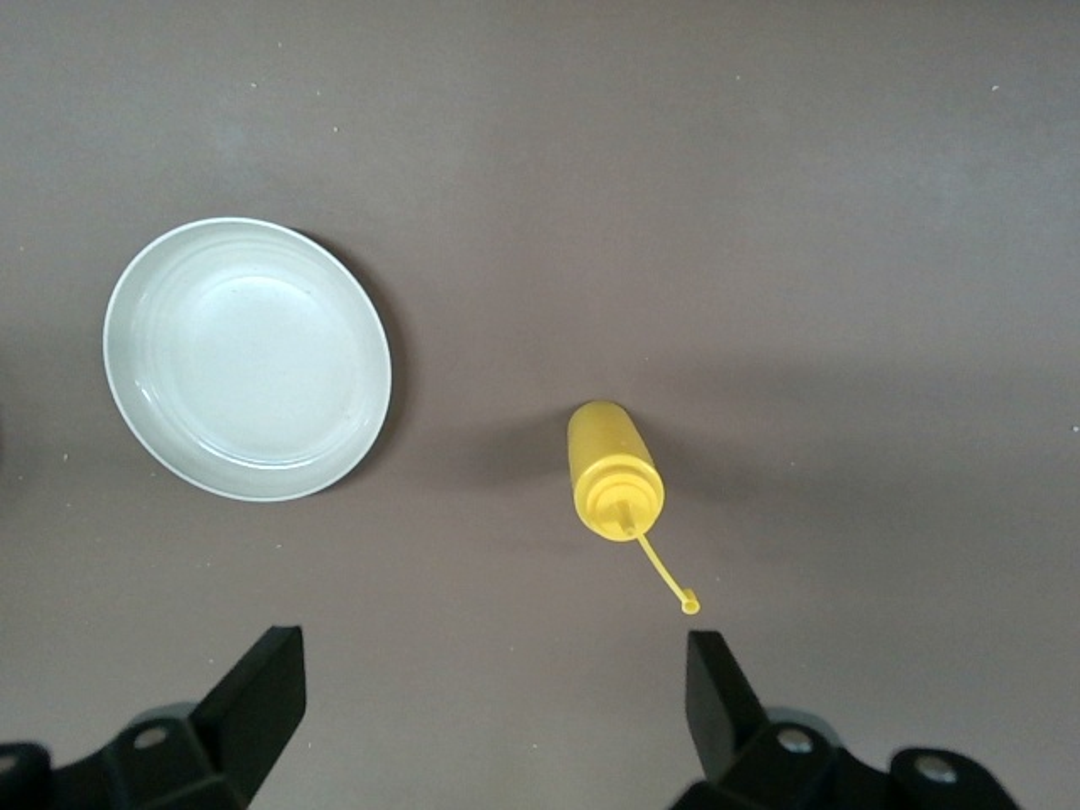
[request] is the plate near (x=248, y=353) left or right of the yellow squeeze bottle in this picture?
[reply] left
[request] Does the plate near (x=248, y=353) have a width smaller than 0.49 m?
[reply] yes
